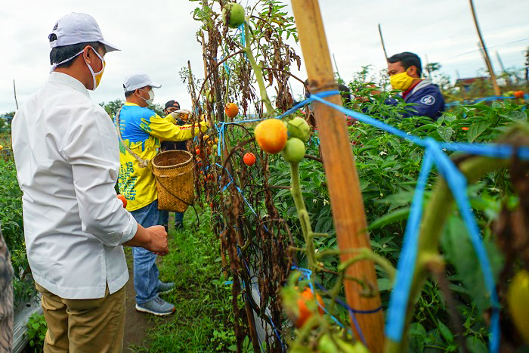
the orange tomato located at (304, 308) camera depth	0.7 m.
front-most of the woven bamboo basket located at (174, 180), the white baseball cap located at (78, 31)	The white baseball cap.
depth reading for the yellow face mask located at (98, 74)	1.4 m.
pixel (75, 69) observed depth	1.4 m.
pixel (181, 181) z-depth	2.1 m.
proximity winner pixel (350, 203) vs pixel (146, 88)	Pixel (350, 203).
